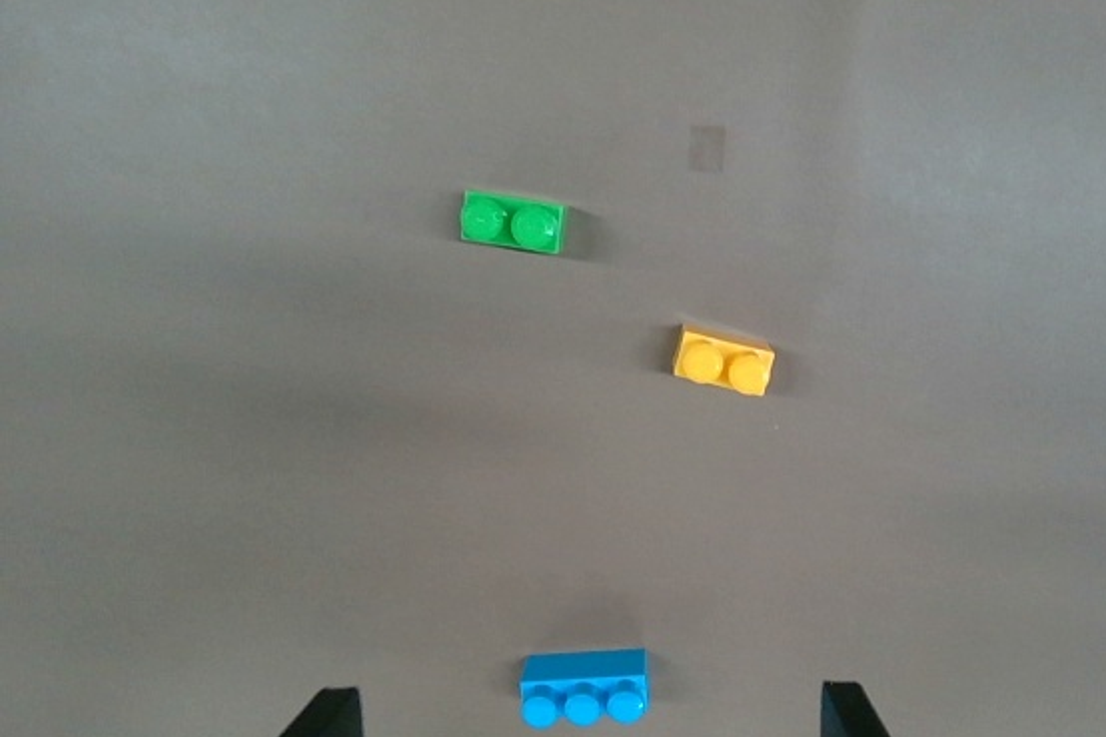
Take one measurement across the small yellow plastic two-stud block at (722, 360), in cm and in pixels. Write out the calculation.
Physical size ≈ 6.3 cm
Opposite edges: (676, 349), (770, 372)
Size in the image = √((770 - 676)² + (372 - 349)²) = 97 px
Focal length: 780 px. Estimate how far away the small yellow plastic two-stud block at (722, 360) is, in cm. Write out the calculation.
Depth = focal length × physical size / size in the image = 780 × 6.3 / 97 = 50.7 cm
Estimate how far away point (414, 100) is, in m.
0.511
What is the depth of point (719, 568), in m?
0.596
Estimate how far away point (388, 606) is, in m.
0.603
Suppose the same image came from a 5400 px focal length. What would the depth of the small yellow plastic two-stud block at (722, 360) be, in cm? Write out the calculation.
Depth = focal length × physical size / size in the image = 5400 × 6.3 / 97 = 350.7 cm
